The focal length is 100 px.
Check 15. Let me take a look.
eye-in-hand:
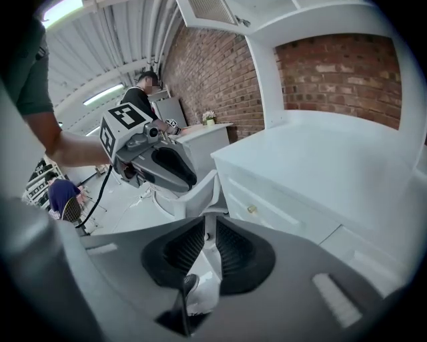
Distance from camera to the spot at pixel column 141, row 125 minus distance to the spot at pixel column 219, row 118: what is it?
Roughly -121.8cm
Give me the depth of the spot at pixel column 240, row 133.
Roughly 119.1cm
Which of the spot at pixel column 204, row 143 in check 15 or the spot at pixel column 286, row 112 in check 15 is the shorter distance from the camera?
The spot at pixel column 286, row 112 in check 15
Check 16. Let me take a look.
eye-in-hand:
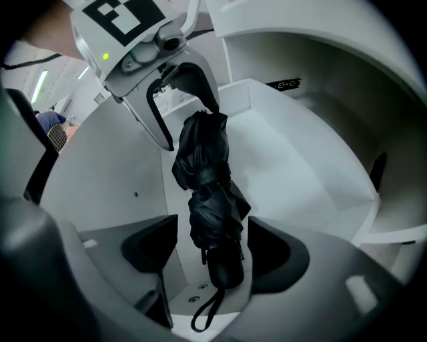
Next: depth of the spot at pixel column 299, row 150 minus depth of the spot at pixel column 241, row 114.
Roughly -9.0cm
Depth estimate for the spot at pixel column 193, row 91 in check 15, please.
Roughly 152.2cm
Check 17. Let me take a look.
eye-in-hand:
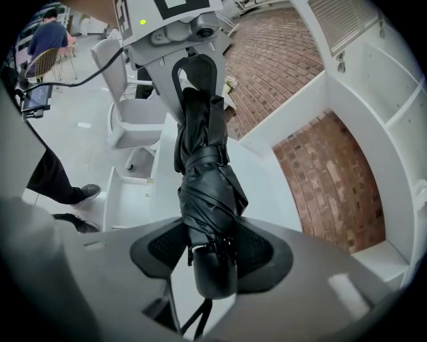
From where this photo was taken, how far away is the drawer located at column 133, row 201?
Roughly 65.9cm
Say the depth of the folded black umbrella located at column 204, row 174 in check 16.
Roughly 13.3cm
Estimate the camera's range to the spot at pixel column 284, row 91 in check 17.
Roughly 57.9cm
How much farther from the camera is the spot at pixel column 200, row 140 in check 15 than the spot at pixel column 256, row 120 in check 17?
24.8cm
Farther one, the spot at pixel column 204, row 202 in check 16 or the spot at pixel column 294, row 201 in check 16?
The spot at pixel column 294, row 201 in check 16
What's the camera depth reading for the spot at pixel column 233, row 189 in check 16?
Roughly 13.2cm
